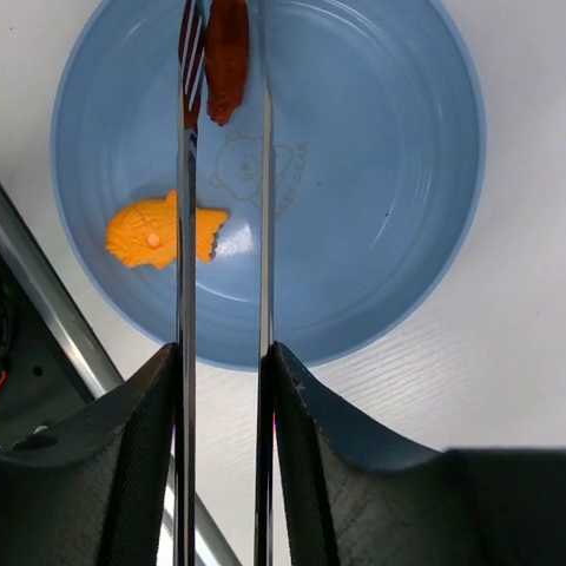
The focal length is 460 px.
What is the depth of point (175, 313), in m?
0.24
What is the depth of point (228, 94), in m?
0.21
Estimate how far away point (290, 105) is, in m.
0.22
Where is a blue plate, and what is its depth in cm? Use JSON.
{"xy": [380, 118], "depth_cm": 21.4}
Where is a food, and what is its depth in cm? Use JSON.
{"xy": [228, 41], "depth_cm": 20.3}
